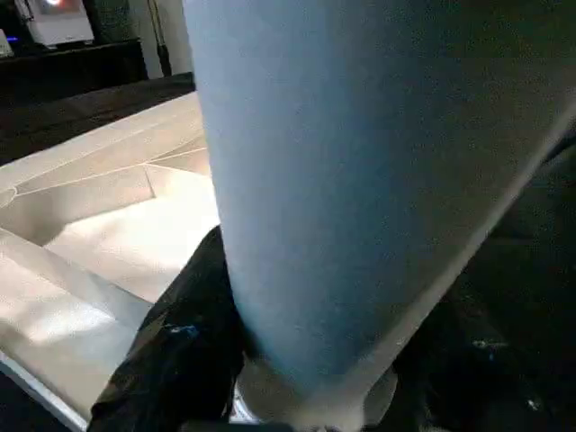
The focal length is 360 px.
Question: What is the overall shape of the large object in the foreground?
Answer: Tapered, narrowing towards the bottom

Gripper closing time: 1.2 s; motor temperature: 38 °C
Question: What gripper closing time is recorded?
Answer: The recorded gripper closing time is 1.2 s.

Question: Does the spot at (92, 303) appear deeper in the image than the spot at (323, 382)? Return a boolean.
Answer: True

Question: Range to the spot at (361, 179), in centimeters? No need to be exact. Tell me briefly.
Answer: Somewhere near 5 centimetres.

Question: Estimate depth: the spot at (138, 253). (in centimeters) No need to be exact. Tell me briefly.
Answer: Approximately 28 centimetres.

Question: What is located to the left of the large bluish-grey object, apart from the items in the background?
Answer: A pale, open, shallow tray-like object is to its left.

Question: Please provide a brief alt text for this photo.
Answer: Close view from a gripper holding a large bluish-grey object

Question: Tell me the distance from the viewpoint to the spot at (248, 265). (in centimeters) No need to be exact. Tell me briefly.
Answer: Close to 7 centimetres.

